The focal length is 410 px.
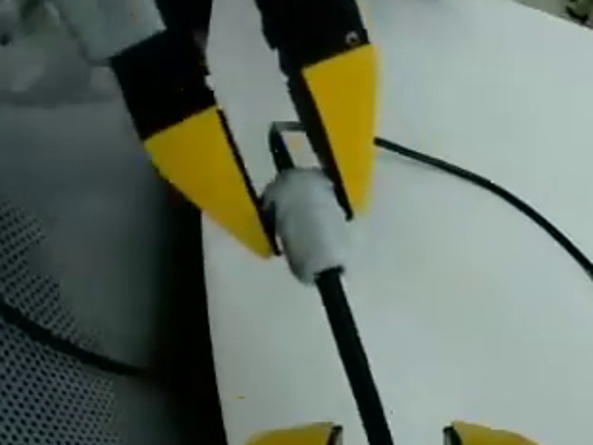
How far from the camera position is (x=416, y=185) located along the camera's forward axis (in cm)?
28.7

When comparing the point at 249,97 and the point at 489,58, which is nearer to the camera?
the point at 249,97

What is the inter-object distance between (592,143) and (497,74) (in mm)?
135

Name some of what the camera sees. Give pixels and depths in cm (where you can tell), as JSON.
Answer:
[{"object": "gland", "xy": [303, 216], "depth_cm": 10.7}, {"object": "cable", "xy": [360, 380]}]

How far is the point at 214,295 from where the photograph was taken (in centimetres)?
22.5

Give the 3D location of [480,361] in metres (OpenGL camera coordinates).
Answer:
(0.108, -0.084, -0.217)

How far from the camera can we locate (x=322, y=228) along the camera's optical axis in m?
0.105

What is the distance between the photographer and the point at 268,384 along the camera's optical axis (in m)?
0.201

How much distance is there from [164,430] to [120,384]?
33mm

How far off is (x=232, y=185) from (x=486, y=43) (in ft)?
1.532

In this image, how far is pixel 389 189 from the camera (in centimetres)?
28.2

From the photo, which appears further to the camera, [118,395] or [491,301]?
[491,301]

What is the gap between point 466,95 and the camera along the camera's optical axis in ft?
1.187

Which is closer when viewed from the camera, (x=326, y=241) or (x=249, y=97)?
(x=326, y=241)

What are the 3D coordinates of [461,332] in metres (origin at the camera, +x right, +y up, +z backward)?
(0.099, -0.067, -0.227)

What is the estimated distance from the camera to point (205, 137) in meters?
0.098

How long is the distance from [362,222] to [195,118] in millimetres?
183

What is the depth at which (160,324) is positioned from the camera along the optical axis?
216 mm
